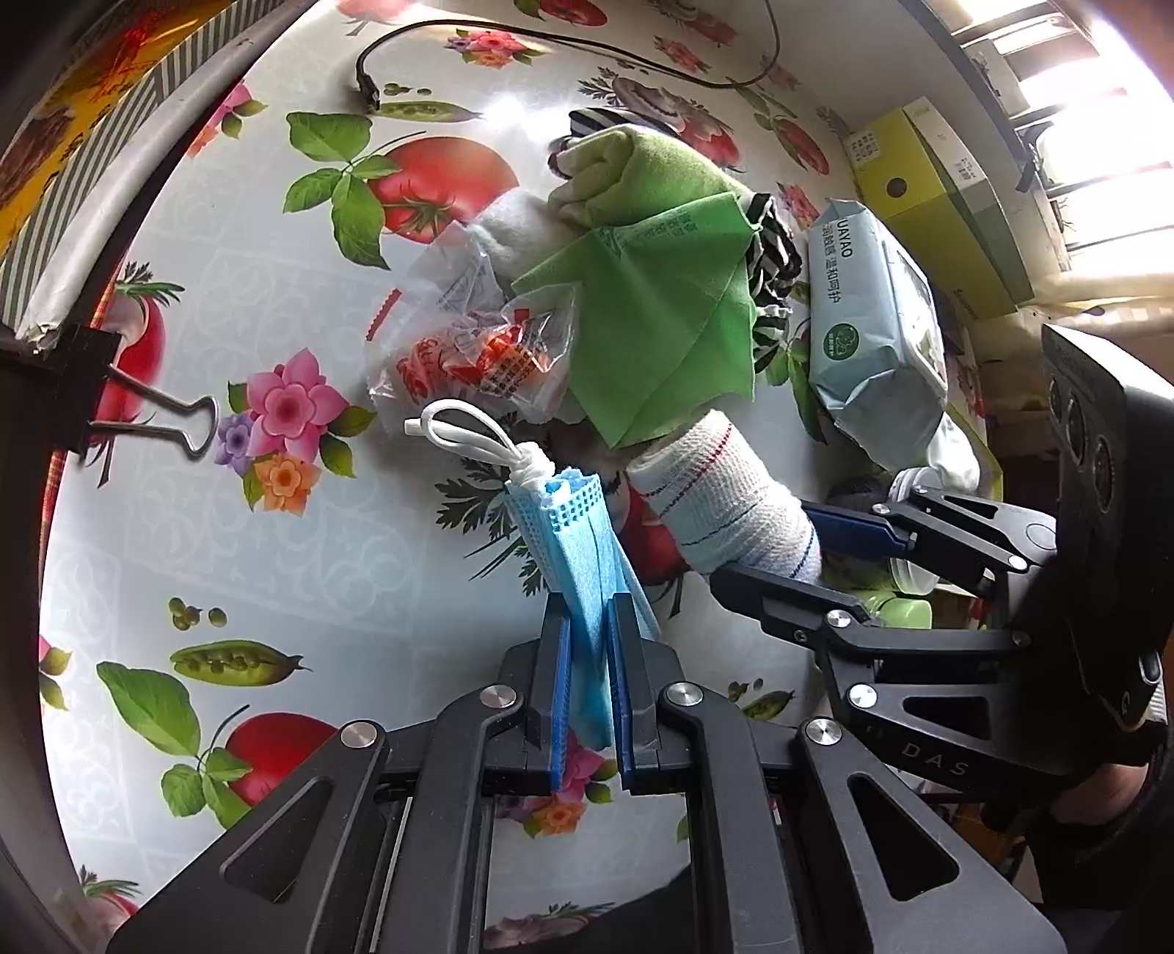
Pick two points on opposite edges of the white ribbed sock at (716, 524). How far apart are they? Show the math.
True size ≈ 4.2 cm
Opposite edges: (680, 551), (777, 482)
Size in pixels = √((777 − 680)² + (551 − 482)²) = 119 px
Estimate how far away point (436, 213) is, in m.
0.155
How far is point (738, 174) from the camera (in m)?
0.235
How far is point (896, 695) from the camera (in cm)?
8.4
